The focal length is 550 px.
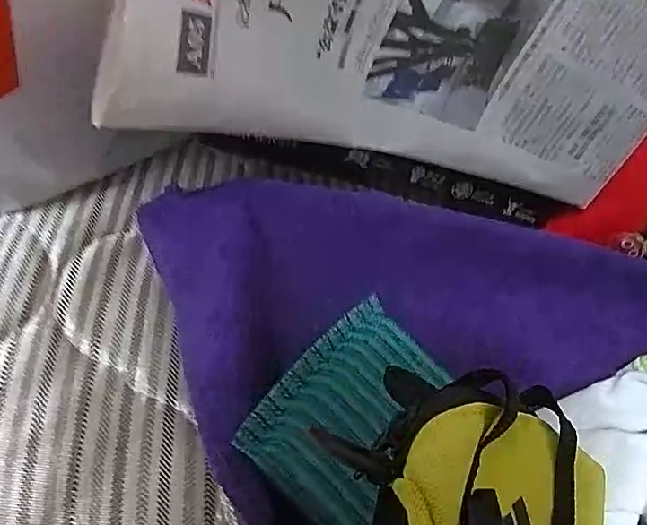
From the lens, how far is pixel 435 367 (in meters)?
0.197

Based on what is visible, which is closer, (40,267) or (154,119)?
(154,119)

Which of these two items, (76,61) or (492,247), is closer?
(76,61)

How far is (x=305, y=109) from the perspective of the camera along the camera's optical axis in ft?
0.696

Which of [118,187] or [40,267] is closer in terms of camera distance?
[40,267]

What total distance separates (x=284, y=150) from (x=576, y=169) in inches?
6.10

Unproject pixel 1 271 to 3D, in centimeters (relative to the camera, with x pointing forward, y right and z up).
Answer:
(20.0, -13.4, 0.3)

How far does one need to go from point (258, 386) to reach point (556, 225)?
225 millimetres

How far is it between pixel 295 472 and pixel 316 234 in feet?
0.351

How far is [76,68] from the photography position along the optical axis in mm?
171

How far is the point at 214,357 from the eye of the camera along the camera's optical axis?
0.169 metres

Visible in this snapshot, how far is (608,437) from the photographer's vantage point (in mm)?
171

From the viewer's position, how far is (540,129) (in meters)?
0.253

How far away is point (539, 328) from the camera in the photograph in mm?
271

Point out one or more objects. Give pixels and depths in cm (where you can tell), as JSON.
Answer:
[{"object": "yellow pouch", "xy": [495, 486]}, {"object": "purple towel", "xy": [442, 279], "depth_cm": 25.4}, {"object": "teal cloth", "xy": [335, 423]}]

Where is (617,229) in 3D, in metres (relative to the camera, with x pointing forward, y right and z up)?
(0.305, 0.178, 0.026)

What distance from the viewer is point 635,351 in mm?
289

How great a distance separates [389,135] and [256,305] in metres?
0.102
